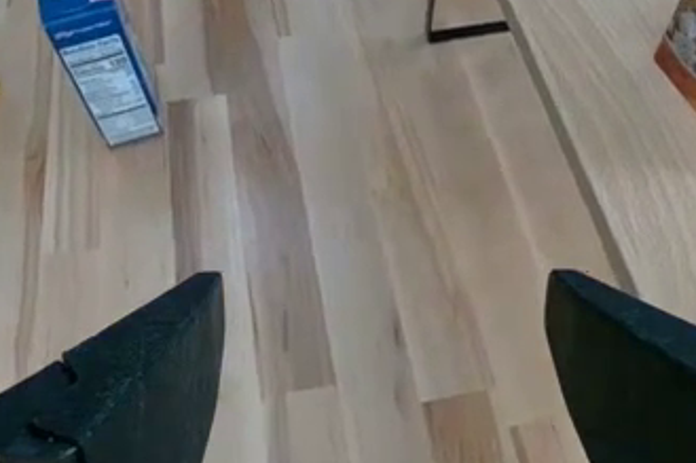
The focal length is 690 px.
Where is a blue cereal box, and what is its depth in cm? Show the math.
Location: (83, 13)
Edges: (58, 56), (128, 30)
Size in the image = sqrt((128 - 58)^2 + (56 - 30)^2) = 75 px
Real size ≈ 4.4 cm
Depth = focal length * real size / size in the image = 690 * 4.4 / 75 = 40.5 cm
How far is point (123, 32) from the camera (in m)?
0.411
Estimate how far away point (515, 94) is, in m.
0.500
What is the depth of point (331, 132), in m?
0.488
